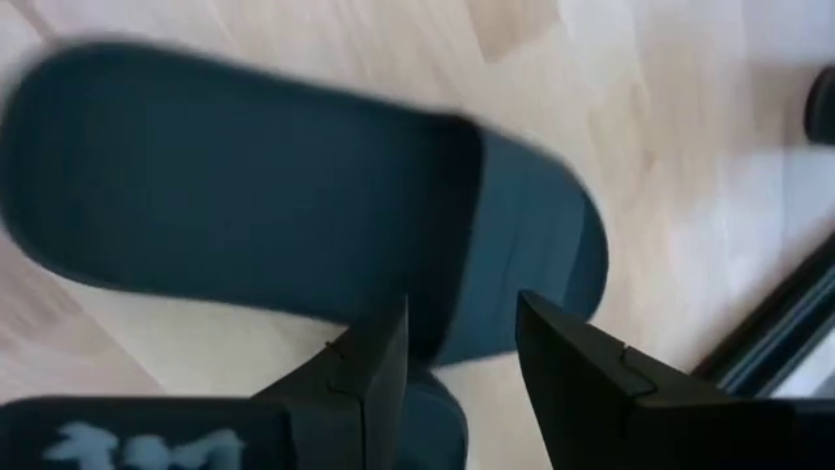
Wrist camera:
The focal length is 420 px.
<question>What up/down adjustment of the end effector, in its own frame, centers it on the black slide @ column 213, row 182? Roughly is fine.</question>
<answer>Move 2 cm up.</answer>
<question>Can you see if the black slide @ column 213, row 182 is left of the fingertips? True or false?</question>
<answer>True.</answer>
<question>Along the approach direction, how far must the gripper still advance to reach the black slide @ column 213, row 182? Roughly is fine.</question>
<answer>It's 5 cm.</answer>
